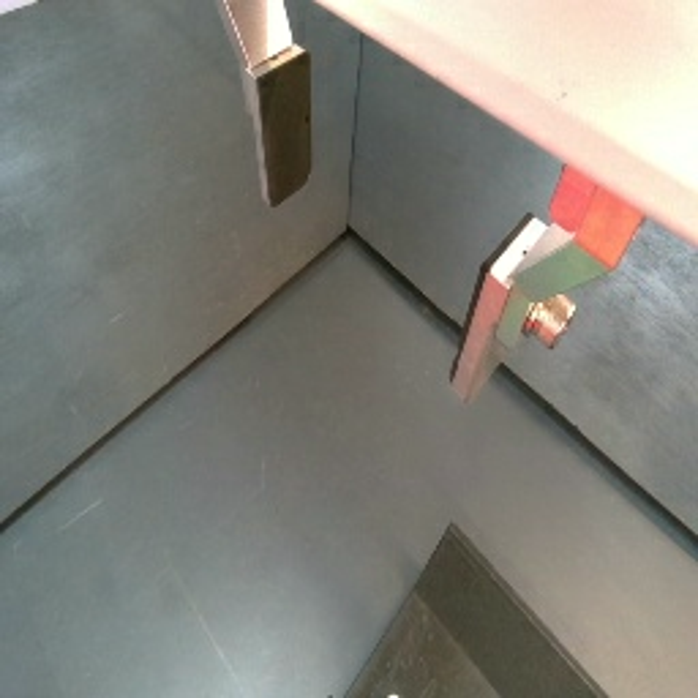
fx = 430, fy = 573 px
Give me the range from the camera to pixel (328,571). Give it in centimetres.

I'd estimate 27.1 cm.

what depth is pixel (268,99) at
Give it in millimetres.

Around 150 mm.

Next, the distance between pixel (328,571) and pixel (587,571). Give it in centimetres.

I'd say 16.6 cm.

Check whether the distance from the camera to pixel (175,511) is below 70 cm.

Yes

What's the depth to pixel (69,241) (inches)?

11.4 in.

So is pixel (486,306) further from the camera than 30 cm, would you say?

No

